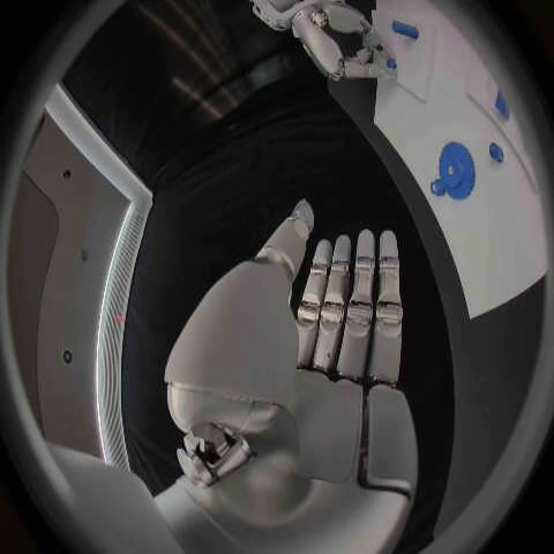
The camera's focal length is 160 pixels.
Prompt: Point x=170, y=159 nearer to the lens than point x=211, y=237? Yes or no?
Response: No

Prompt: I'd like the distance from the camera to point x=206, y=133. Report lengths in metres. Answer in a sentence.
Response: Its depth is about 1.109m.

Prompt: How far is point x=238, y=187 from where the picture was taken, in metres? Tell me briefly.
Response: About 1.033m.

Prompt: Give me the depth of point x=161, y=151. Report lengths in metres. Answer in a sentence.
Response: Its depth is about 1.151m.

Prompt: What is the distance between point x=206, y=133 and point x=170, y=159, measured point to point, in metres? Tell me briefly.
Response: Somewhere around 0.514m.

